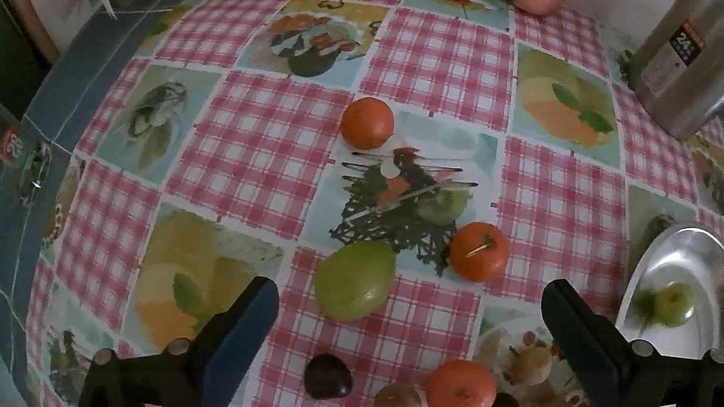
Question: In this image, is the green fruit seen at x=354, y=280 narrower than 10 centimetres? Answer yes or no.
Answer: yes

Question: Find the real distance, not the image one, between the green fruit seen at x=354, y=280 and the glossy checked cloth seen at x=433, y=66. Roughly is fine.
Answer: 19 centimetres

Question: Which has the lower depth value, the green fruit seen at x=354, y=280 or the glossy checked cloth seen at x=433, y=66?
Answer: the green fruit

